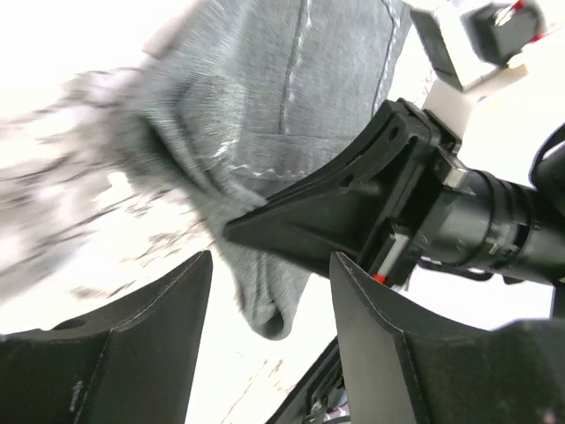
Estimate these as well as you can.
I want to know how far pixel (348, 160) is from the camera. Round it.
Its depth is about 19 cm.

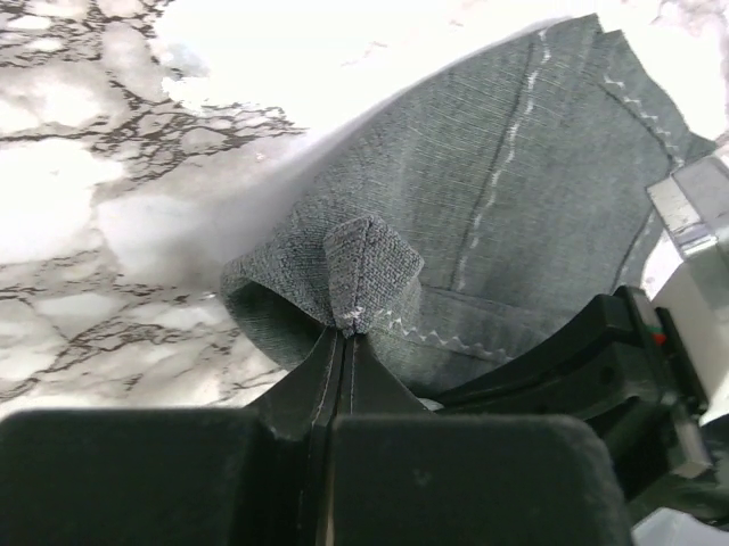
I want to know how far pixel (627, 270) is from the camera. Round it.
Its depth is about 33 cm.

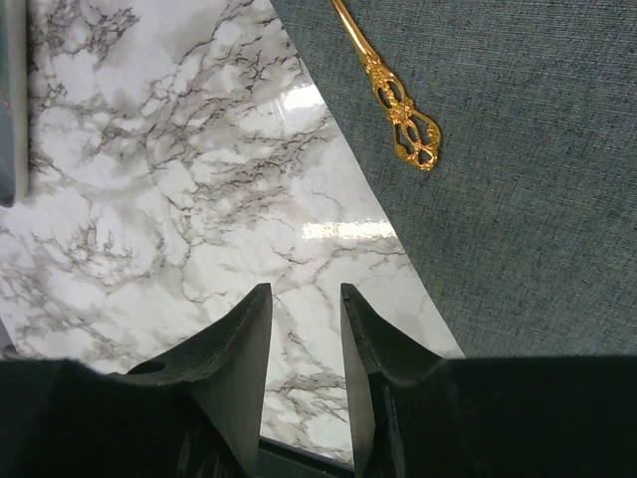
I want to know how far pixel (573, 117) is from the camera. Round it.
Its depth is about 17 cm.

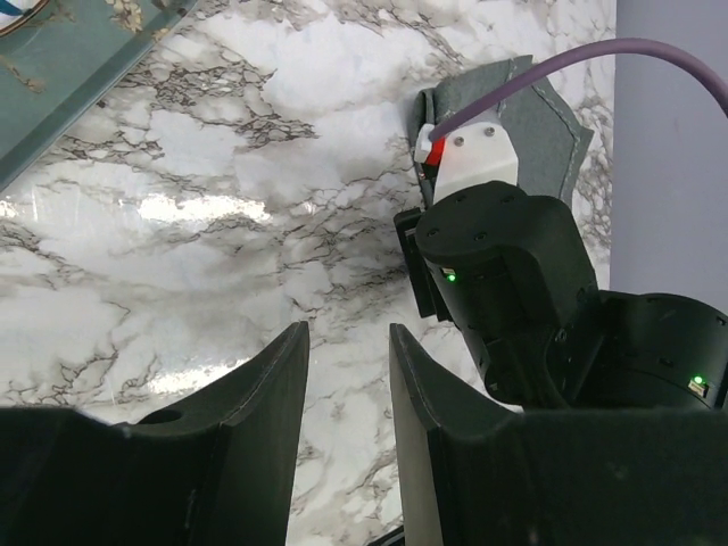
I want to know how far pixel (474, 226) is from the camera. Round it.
Its depth is about 21 cm.

